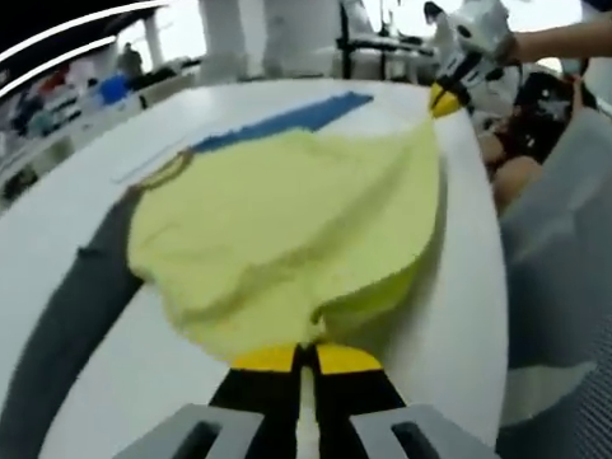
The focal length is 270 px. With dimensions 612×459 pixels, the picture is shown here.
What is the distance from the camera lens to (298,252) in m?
0.225

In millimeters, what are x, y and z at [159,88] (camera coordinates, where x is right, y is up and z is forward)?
(-1436, 1388, 2113)

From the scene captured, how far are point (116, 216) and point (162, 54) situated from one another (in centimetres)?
582.2

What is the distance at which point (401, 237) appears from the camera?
22.4 cm

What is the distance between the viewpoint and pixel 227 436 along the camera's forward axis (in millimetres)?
49

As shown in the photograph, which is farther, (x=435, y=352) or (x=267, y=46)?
(x=267, y=46)

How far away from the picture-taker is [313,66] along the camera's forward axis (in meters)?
4.173

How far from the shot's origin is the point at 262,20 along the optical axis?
3.431 metres

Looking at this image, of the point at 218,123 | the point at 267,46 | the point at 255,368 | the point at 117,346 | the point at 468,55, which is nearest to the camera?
the point at 255,368

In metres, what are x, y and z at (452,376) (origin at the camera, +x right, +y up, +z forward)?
(0.095, -0.095, 0.137)

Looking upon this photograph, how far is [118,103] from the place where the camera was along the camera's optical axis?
5.760ft

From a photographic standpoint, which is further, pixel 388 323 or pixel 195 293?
pixel 195 293

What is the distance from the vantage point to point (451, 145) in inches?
14.78

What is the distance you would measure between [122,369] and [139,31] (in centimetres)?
657.7

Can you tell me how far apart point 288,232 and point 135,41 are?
6.568 m

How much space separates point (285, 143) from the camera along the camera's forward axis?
40.5cm

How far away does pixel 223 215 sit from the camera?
0.283 meters

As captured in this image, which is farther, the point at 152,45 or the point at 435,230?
the point at 152,45

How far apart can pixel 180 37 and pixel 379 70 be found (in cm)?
433.5

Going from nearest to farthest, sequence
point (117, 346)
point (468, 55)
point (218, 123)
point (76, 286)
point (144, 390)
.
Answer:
point (144, 390), point (117, 346), point (76, 286), point (468, 55), point (218, 123)

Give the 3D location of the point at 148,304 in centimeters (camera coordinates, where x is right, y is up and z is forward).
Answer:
(-13.8, -6.6, 20.2)

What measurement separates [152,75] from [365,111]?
107.90 inches

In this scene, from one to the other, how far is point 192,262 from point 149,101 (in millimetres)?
2633
